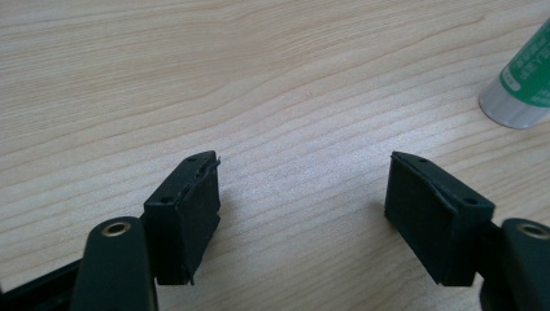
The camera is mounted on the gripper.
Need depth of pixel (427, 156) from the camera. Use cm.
around 11.8 cm
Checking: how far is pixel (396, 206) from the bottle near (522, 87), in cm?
around 8.0 cm
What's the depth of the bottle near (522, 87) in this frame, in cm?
around 11.2 cm
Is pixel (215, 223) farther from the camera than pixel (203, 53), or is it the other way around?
pixel (203, 53)
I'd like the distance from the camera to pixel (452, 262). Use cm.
around 6.5 cm
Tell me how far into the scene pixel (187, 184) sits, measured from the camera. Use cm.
around 7.0 cm
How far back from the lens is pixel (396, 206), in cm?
around 8.6 cm
